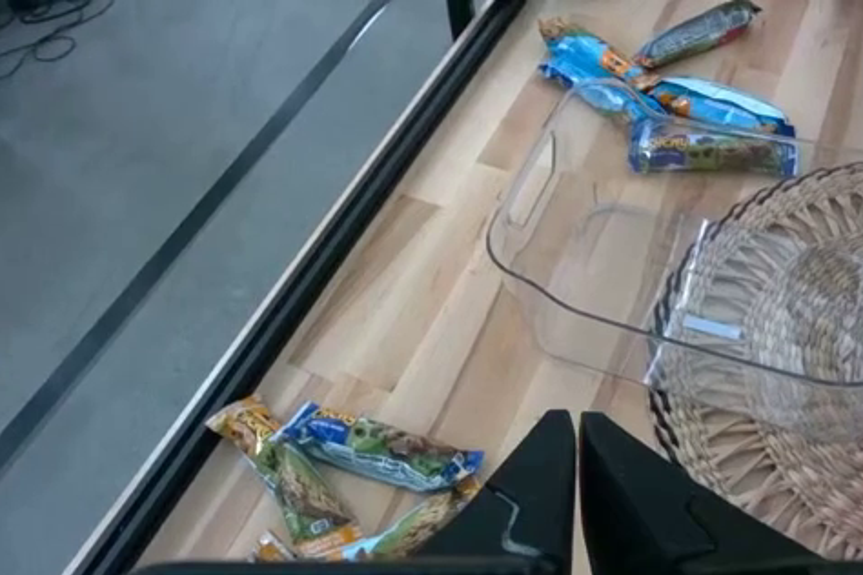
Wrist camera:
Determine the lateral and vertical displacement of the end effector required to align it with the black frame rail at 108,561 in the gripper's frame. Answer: left by 26.2 centimeters, down by 19.7 centimeters
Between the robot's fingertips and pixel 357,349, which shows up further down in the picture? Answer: the robot's fingertips
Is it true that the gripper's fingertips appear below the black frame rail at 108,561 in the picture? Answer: no
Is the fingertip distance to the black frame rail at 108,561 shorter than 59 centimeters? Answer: yes
